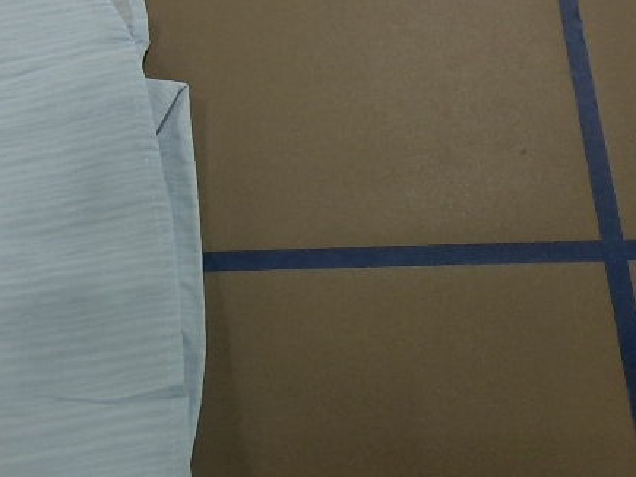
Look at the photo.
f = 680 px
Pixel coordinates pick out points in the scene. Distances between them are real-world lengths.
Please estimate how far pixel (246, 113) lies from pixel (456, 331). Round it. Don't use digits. six inches
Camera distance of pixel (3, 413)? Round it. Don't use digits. eleven inches
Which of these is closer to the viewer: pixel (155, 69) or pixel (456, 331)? pixel (456, 331)
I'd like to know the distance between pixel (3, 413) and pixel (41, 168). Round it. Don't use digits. five inches
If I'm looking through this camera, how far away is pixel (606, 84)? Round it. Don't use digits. fourteen inches
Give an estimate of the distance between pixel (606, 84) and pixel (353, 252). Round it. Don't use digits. six inches
